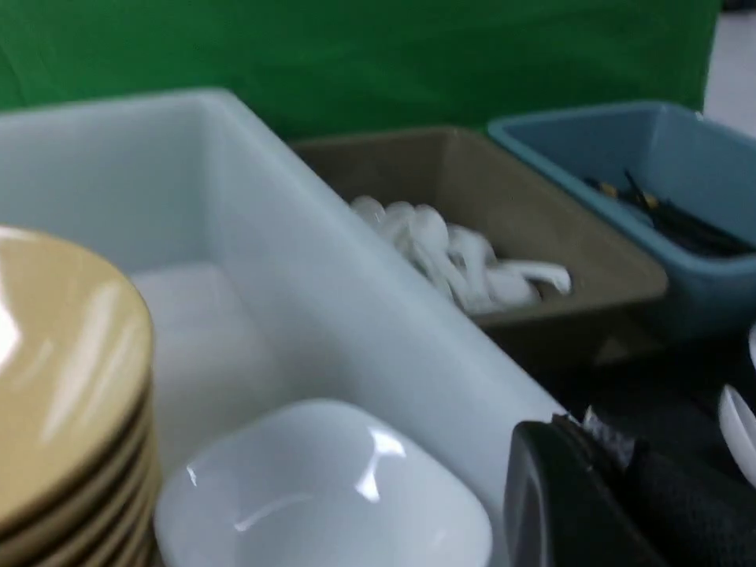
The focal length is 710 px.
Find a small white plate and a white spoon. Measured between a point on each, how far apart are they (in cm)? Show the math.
Small white plate: pixel (312, 491), depth: about 34.5 cm
White spoon: pixel (750, 446), depth: about 45.2 cm
Difference across the image: about 27.8 cm
Depth difference = 45.2 - 34.5 = 10.7 cm
Total distance = sqrt(difference across the image^2 + depth difference^2) = sqrt(27.8^2 + 10.7^2) = 29.8 cm
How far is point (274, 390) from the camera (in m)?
0.553
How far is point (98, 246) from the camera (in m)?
0.667
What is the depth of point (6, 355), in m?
0.388
